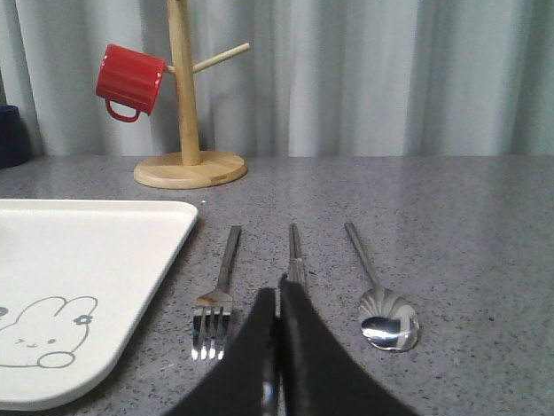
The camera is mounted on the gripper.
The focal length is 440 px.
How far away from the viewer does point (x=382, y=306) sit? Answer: around 0.285 m
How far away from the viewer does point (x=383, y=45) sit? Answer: around 0.612 m
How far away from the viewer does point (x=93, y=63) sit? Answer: around 0.653 m
